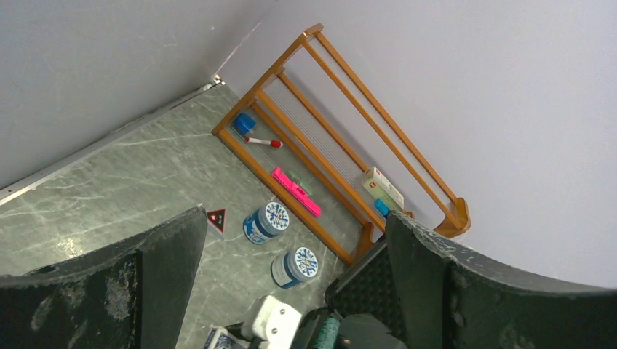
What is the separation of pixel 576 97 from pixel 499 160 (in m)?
0.18

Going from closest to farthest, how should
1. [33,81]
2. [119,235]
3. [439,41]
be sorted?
1. [33,81]
2. [119,235]
3. [439,41]

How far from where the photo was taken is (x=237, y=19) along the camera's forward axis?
584 mm

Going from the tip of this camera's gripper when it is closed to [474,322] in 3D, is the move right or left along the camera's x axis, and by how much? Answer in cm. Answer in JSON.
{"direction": "right", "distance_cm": 4.3}

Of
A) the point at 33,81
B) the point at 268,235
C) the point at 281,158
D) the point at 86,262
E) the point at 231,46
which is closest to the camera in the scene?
the point at 86,262

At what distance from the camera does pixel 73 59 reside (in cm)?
30.3

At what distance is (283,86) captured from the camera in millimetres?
715

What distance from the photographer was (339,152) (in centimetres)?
75.8

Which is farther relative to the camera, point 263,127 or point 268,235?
point 263,127

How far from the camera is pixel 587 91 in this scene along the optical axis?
2.012 ft

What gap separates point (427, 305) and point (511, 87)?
0.71 m

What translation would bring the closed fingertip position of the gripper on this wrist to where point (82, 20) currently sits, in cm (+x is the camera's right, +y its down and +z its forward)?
(-18.8, -15.2, 11.9)

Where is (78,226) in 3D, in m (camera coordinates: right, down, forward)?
(-0.312, 0.068, 0.422)

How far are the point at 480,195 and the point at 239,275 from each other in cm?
61.2

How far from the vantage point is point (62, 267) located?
0.08 m

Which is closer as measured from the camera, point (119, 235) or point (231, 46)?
point (119, 235)

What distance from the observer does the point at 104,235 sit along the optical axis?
0.44 m

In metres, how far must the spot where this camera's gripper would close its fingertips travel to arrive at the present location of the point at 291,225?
0.58

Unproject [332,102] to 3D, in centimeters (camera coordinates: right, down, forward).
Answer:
(5.9, -17.8, 75.4)

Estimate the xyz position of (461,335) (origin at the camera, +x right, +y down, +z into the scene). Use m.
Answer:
(0.037, 0.038, 0.075)

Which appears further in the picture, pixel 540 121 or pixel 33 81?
pixel 540 121

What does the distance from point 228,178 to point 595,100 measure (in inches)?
29.72

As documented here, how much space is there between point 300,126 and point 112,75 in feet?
1.38

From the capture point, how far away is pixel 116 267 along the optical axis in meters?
0.08

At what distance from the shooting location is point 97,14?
27.7 cm

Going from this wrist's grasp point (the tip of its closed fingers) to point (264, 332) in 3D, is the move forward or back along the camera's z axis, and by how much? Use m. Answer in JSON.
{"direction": "forward", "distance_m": 0.143}

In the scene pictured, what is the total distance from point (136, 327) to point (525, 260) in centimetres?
99.9
